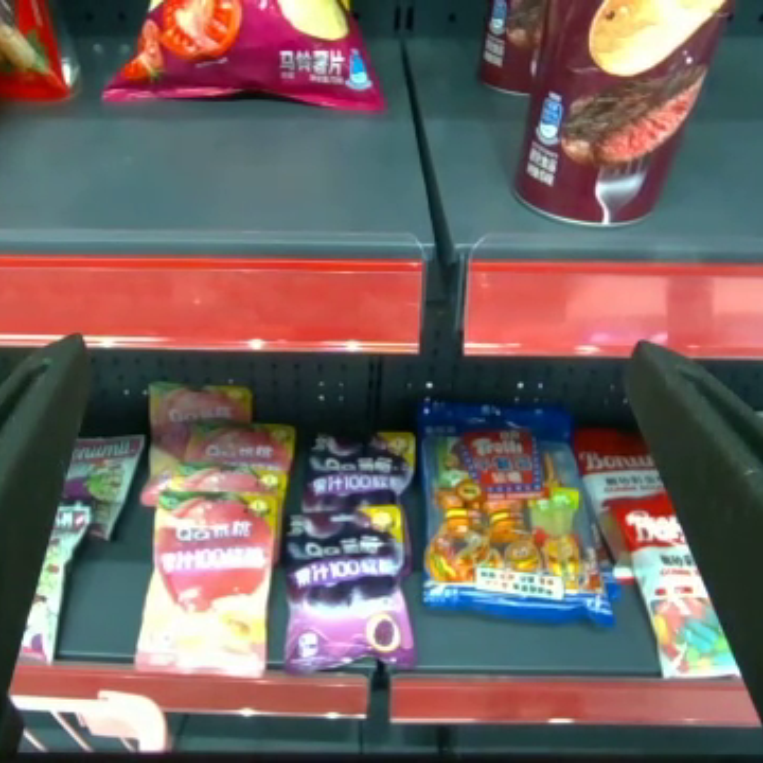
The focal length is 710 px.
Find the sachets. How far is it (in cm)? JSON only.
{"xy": [516, 520], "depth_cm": 64.3}
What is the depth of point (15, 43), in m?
0.420
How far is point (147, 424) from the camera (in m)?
0.765
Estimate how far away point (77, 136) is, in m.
0.392
